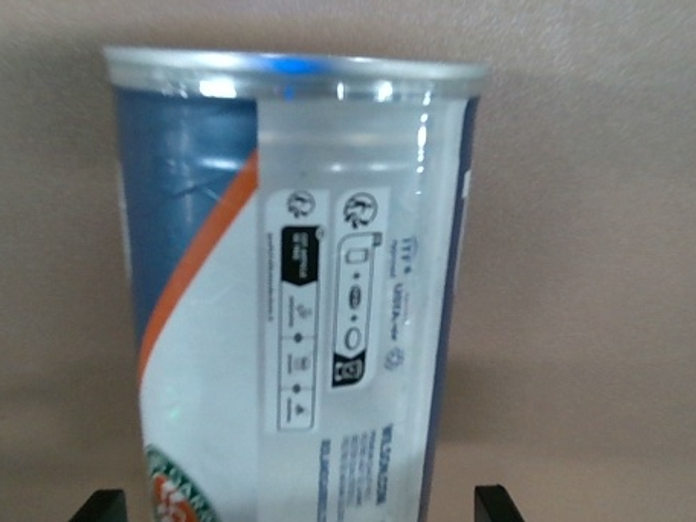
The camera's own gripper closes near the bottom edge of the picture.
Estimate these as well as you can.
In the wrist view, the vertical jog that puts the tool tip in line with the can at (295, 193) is 8.2 cm up.
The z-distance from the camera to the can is 9.4 cm.
